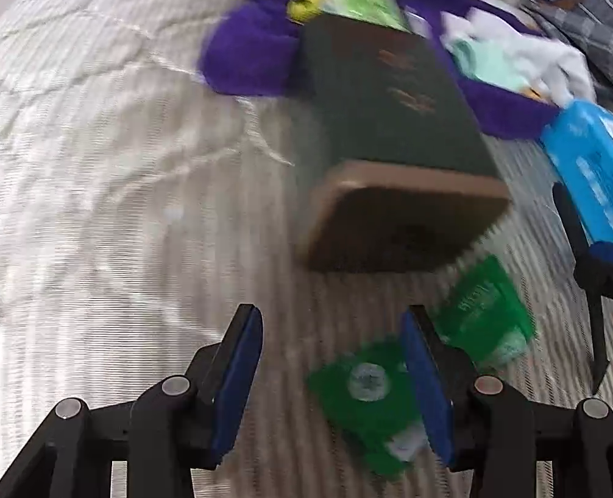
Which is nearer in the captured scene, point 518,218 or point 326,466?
point 326,466

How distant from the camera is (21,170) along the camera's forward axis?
6.08 inches

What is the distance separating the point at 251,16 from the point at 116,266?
16.2 cm

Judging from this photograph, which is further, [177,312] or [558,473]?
[177,312]

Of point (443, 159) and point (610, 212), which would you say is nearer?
point (443, 159)

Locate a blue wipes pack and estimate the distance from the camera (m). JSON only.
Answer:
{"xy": [612, 174], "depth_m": 0.204}

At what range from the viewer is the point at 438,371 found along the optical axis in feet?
0.28

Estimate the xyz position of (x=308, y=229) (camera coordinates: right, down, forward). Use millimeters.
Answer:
(1, -8, 144)

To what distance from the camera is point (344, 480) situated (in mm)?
130

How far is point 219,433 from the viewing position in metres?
0.07

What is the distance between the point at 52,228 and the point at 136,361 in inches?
2.95

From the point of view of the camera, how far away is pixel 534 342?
0.18 metres

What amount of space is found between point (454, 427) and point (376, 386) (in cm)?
8.1

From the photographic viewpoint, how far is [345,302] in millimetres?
166

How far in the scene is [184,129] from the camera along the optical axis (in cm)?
19.1

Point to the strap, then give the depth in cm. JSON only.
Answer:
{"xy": [598, 334], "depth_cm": 17.0}

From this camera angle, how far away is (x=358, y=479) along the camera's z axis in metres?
0.13

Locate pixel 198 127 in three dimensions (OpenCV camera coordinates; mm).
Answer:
(-60, -66, 194)

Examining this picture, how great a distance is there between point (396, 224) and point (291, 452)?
98mm
